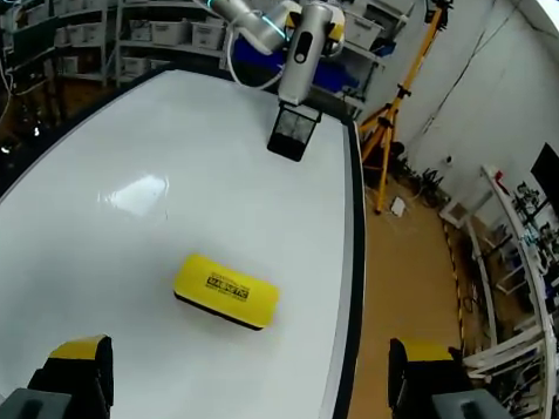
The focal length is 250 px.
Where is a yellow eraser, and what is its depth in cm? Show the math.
Position in the image: (230, 294)
Edges: (178, 272), (273, 312)
Span in pixels = sqrt((273 - 178)^2 + (312 - 272)^2) = 103 px
Physical span ≈ 11.0 cm
Depth = focal length * physical span / span in pixels = 250 * 11.0 / 103 = 26.7 cm
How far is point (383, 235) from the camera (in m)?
1.582
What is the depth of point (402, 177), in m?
2.157
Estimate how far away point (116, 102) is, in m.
0.473
